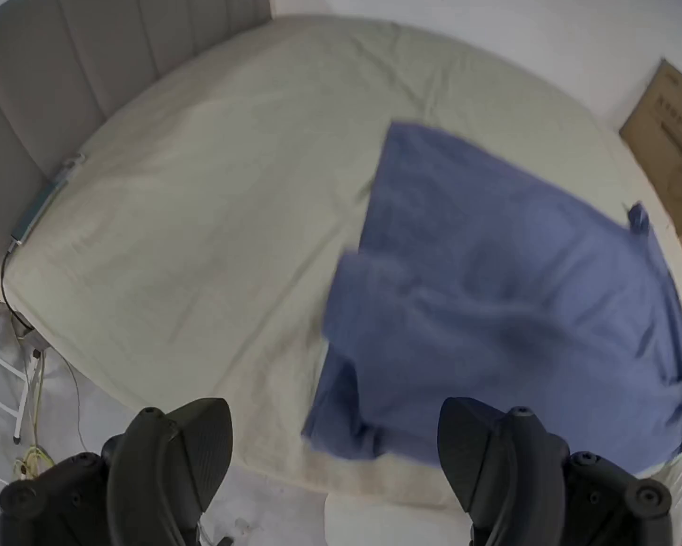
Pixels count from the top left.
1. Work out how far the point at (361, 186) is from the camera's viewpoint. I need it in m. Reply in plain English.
Depth: 0.240 m.
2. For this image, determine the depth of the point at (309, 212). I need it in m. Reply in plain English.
Depth: 0.221 m.
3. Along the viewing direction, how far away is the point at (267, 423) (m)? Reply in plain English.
The camera is 0.144 m from the point at (267, 423).
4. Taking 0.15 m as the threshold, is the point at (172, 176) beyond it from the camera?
yes
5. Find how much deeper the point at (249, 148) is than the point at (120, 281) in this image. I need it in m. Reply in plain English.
0.083 m more distance.
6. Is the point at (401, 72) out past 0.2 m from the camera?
yes
